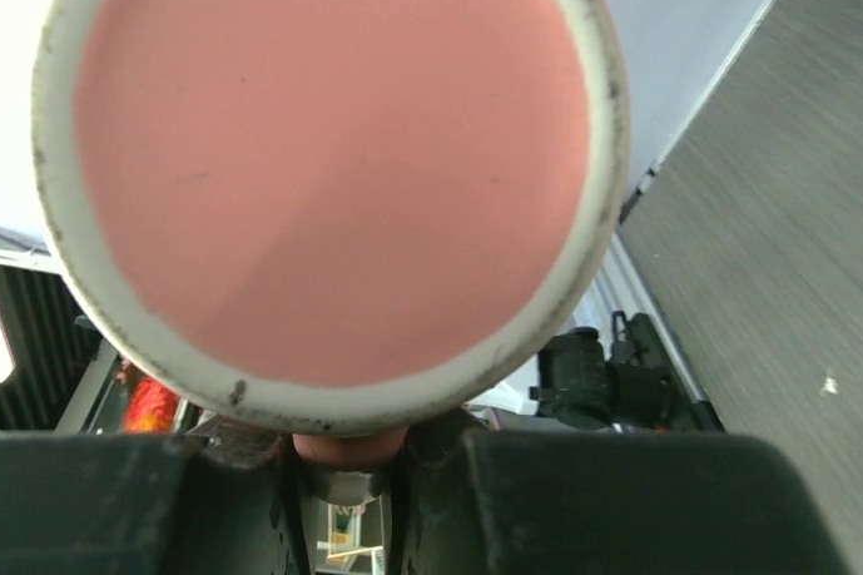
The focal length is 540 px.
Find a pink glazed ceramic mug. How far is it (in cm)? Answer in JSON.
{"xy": [331, 149], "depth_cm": 7.3}
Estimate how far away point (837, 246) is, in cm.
40.4
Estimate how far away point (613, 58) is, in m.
0.074
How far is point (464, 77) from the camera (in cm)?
7.2
